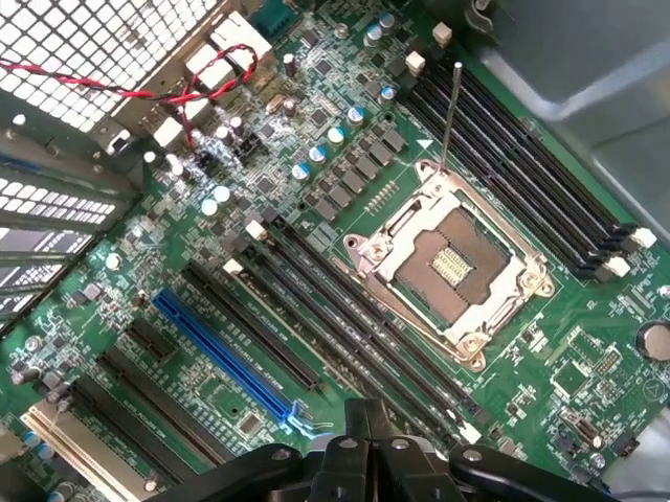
Seen from the camera, the spot at (58, 56) lies at a depth of 133 mm.
Judging by eye, the spot at (203, 402) is 217 mm from the camera.
Between the spot at (541, 18) and the spot at (437, 404), the object deeper in the scene is the spot at (437, 404).
From the viewpoint of this photo, the spot at (92, 478) is 198 mm away.
In this image, the depth of the spot at (89, 271) is roughly 214 mm.
The distance from the camera to the spot at (615, 162) is 210 mm.
